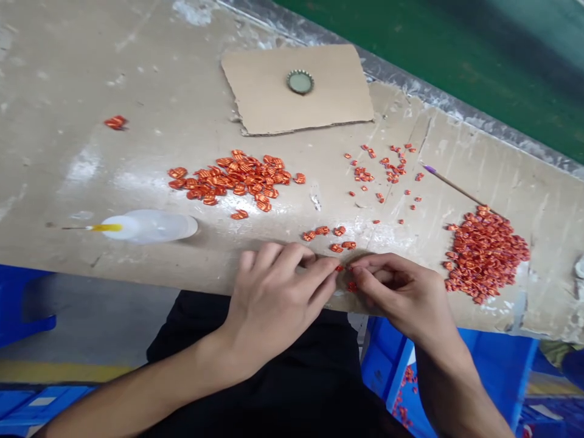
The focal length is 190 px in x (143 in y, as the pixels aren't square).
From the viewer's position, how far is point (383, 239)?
0.247 metres

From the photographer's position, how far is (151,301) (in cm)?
100.7

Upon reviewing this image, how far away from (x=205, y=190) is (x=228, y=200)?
2.5 cm

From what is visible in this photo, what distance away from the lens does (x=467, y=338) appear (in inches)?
20.78

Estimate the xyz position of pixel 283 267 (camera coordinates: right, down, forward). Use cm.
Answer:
(-0.7, 6.2, 18.5)

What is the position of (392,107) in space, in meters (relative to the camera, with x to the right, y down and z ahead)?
(0.137, -0.200, 0.249)

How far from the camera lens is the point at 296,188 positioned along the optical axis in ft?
0.769

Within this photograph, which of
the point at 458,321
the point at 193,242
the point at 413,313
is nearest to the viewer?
the point at 413,313

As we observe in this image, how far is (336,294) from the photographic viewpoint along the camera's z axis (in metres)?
0.237

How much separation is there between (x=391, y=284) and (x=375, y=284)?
49 mm

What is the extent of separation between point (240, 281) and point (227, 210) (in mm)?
102

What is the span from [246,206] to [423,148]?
10.49 inches

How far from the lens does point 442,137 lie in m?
0.259

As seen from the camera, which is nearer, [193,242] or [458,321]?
[193,242]

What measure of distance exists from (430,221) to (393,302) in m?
0.169

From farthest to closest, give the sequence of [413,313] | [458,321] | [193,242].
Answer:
[458,321] → [193,242] → [413,313]

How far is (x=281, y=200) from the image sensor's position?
0.763ft

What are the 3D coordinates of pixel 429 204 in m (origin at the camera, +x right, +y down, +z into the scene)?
(0.202, -0.028, 0.257)

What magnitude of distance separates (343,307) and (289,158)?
0.849ft

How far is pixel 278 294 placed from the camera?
164mm

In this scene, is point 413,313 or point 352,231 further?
point 352,231

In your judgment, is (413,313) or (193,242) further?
(193,242)

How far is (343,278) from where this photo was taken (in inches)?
9.43
